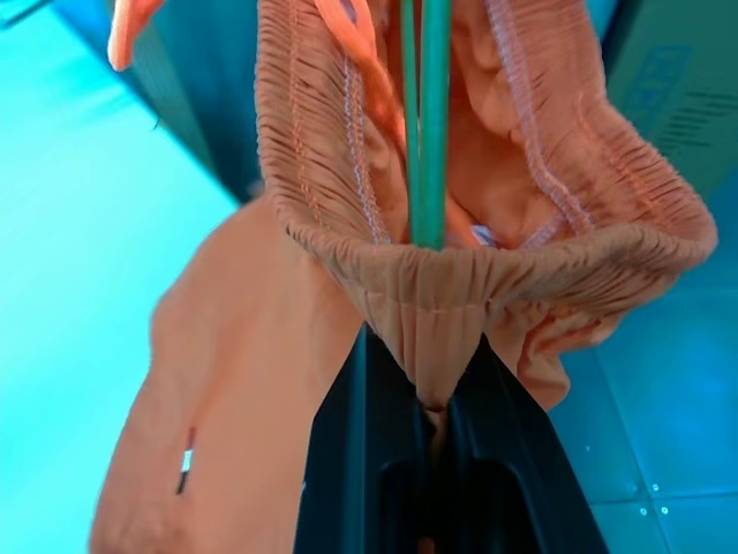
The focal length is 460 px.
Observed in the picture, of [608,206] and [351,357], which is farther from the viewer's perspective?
[608,206]

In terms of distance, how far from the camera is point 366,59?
0.112m

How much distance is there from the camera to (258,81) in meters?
0.100

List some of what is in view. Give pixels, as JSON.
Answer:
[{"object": "hanger", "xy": [434, 115]}]

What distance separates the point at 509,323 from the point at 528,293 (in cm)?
1.8

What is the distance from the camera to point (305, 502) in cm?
5.6

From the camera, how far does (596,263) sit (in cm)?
6.7

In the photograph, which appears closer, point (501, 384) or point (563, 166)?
point (501, 384)

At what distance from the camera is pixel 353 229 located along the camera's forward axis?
90mm

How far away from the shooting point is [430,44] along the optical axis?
0.071 metres

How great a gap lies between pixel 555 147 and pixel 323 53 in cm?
6.2

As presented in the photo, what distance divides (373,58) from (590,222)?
0.218 feet

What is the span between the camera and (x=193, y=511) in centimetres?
20.5

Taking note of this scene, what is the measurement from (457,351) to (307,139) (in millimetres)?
58

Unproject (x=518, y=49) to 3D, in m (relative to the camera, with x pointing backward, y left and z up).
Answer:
(-0.119, -0.040, 0.061)

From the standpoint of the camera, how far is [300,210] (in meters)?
0.085

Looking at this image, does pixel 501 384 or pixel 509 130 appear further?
pixel 509 130

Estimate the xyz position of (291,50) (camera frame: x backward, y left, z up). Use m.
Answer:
(-0.104, 0.017, 0.053)
